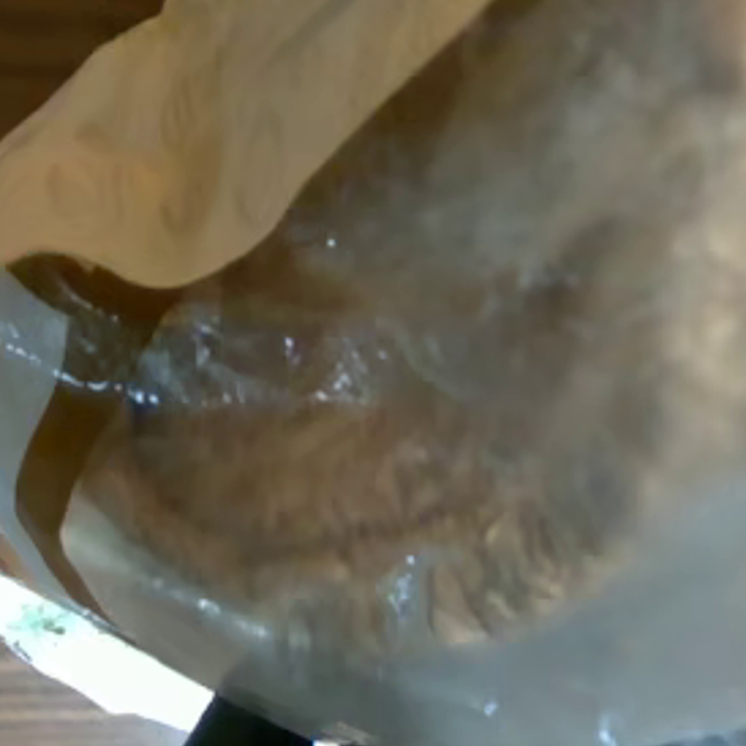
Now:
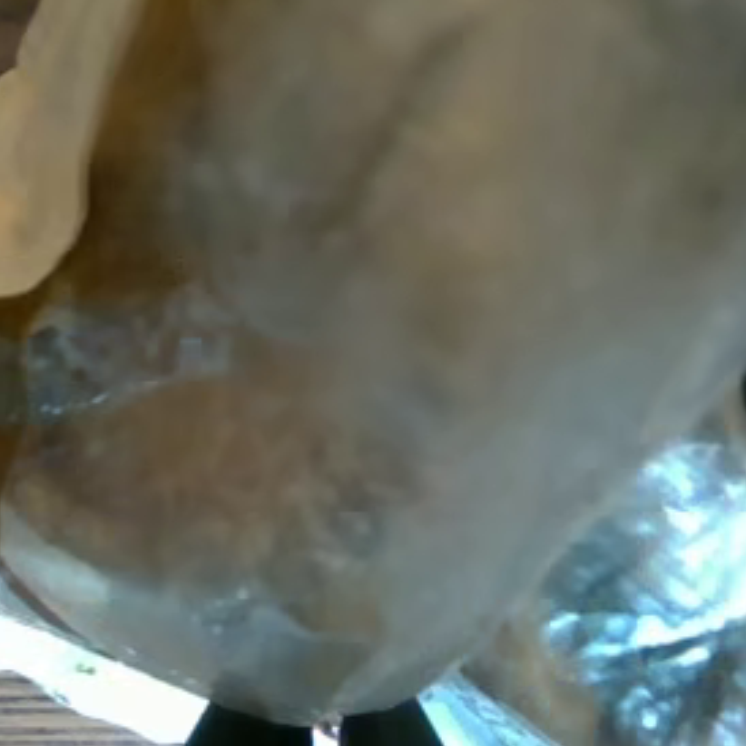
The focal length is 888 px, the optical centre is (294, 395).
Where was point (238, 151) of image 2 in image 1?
moved
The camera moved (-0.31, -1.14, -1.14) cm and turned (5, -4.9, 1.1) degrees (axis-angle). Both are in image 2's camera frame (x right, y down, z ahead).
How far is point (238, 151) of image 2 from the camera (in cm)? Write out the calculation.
In image 1: it moved, so can't triangulate
Depth ≈ 7.7 cm
